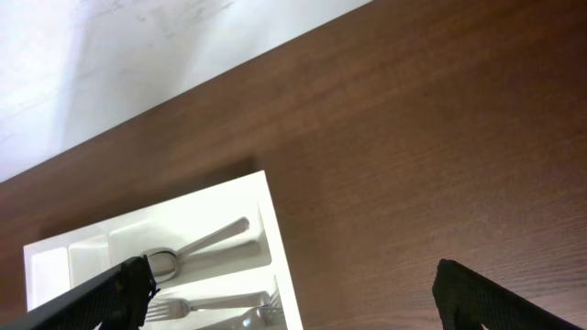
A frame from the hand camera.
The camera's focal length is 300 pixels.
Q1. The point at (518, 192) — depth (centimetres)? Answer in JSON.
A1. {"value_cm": 34.1}

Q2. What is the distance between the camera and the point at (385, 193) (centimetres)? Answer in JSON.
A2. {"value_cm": 38.3}

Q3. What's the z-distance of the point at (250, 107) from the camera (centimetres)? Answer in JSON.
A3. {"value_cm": 46.0}

